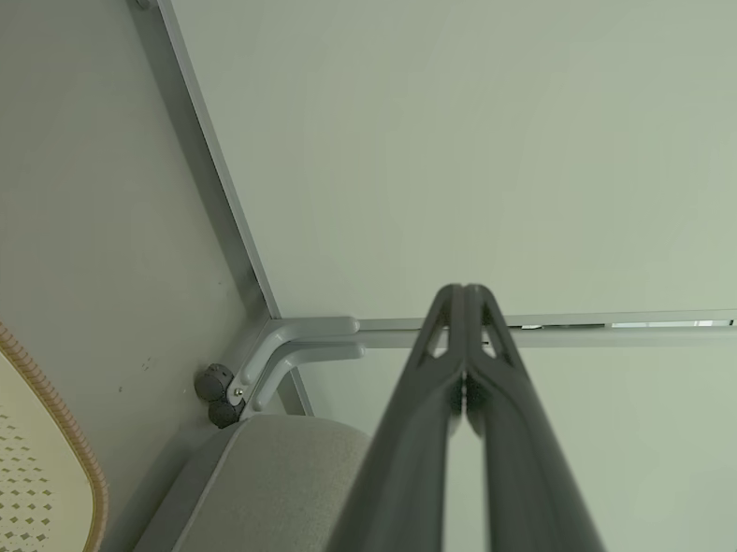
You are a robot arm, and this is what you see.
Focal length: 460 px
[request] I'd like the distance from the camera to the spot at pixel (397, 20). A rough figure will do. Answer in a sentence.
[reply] The distance from the camera to the spot at pixel (397, 20) is 62 centimetres.
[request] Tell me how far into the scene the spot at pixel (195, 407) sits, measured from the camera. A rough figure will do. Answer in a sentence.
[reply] The distance from the camera to the spot at pixel (195, 407) is 83 centimetres.
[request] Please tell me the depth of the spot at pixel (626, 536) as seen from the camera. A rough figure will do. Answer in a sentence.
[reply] From the lens, the spot at pixel (626, 536) is about 122 centimetres away.
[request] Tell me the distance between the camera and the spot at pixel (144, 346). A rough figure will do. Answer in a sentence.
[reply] From the lens, the spot at pixel (144, 346) is about 73 centimetres away.
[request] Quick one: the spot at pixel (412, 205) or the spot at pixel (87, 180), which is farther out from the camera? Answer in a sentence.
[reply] As for the spot at pixel (87, 180) and the spot at pixel (412, 205), the farther away is the spot at pixel (412, 205).
